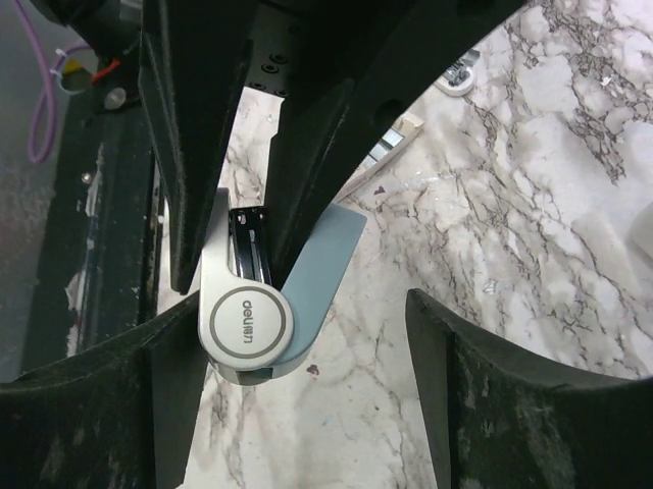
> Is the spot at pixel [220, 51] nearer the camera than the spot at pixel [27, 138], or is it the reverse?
The spot at pixel [220, 51]
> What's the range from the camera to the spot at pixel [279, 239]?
12.6 cm
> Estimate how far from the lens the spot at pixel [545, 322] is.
26.6 cm
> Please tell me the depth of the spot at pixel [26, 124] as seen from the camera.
49.8 cm
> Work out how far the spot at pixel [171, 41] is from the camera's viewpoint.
8.1 cm
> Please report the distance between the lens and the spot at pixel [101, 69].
48.1 cm
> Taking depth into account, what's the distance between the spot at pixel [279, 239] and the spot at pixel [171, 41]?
6.2 cm
